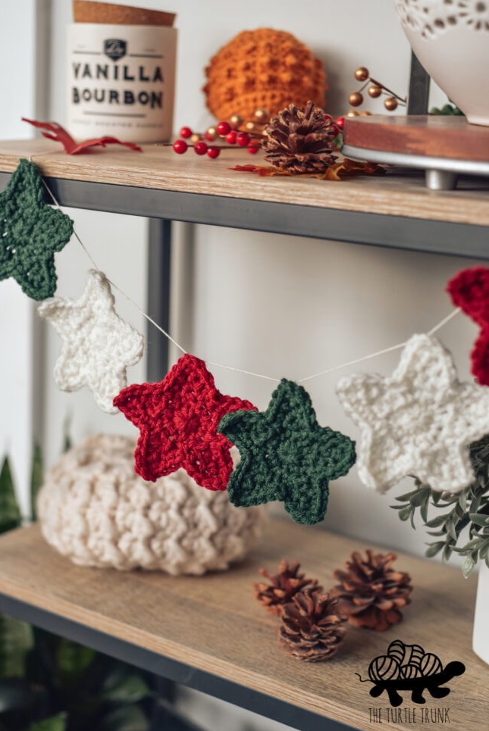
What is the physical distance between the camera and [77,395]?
106 cm

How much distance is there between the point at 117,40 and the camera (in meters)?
0.67

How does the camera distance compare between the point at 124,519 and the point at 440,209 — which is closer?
the point at 440,209

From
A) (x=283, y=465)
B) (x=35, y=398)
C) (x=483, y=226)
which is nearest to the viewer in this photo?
(x=483, y=226)

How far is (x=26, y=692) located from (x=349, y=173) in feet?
2.39

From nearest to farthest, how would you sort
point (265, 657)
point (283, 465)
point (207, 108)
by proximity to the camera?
1. point (283, 465)
2. point (265, 657)
3. point (207, 108)

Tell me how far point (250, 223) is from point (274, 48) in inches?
11.9

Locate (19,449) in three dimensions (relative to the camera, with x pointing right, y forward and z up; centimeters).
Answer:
(-32, 111, -12)

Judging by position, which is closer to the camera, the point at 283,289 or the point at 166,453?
the point at 166,453

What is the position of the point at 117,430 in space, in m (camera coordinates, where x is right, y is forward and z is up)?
(-0.17, 1.04, -0.09)

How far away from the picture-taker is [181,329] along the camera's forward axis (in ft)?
3.17

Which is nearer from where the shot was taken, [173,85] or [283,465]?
[283,465]

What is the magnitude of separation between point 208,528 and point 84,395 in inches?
13.7

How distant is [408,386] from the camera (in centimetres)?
49

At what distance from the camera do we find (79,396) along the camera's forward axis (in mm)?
1058

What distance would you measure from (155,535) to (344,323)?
1.01ft

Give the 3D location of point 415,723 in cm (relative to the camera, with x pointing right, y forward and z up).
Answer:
(13, 59, -27)

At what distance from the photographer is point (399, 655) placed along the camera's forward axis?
0.67m

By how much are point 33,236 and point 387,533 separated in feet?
1.74

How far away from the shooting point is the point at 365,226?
1.57ft

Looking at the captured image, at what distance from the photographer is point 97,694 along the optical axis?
38.2 inches

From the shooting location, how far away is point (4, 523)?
3.14 ft

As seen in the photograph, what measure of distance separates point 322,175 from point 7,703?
73 centimetres
